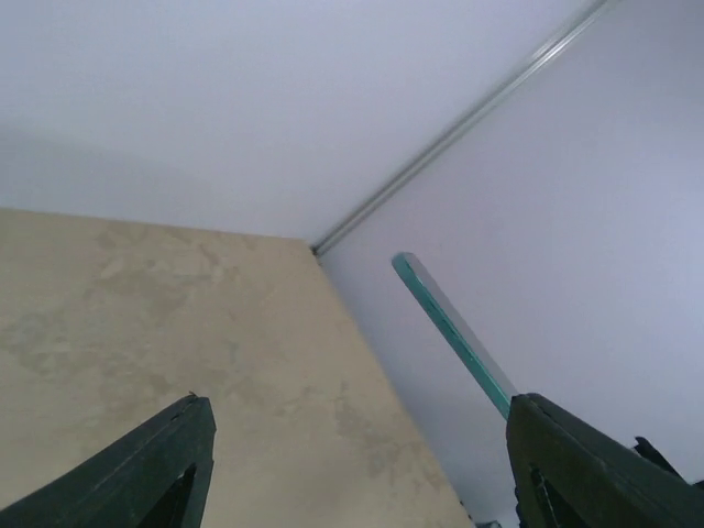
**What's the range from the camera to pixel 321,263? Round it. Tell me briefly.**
Approximately 43 in.

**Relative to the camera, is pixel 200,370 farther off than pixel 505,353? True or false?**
false

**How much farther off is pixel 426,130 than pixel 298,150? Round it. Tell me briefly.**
Pixel 426,130 is farther by 7 in.

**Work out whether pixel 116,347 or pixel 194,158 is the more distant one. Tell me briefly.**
Pixel 194,158 is further.

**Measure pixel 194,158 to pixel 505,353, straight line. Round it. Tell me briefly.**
approx 27 in

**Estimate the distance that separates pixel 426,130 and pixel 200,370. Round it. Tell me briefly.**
Approximately 25 in.

